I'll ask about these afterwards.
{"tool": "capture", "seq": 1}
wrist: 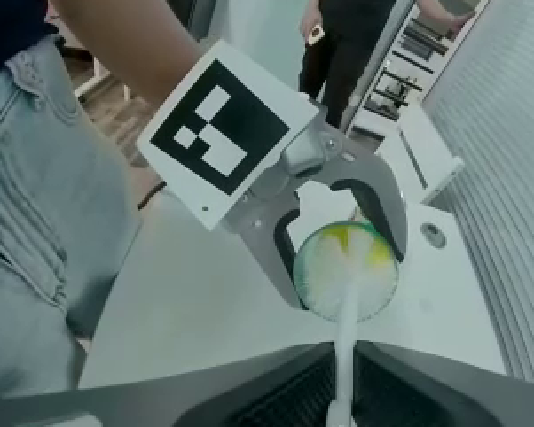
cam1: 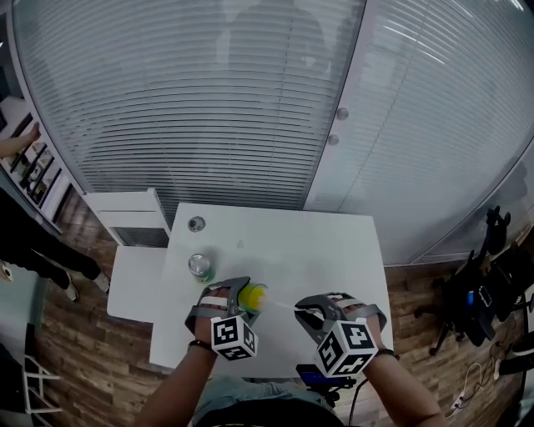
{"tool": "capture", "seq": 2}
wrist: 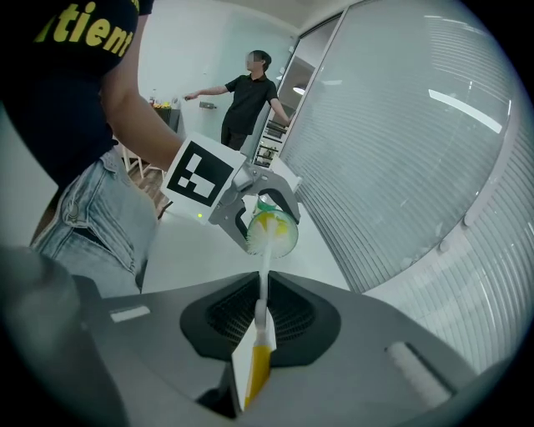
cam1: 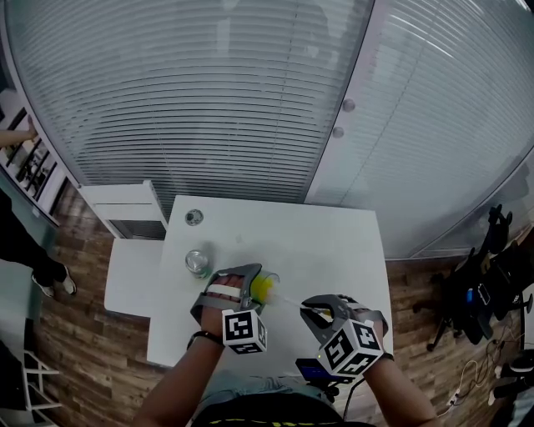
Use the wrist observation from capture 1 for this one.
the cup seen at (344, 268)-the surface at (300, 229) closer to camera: the cup seen at (344, 268)
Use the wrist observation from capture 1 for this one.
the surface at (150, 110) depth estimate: 1748 mm
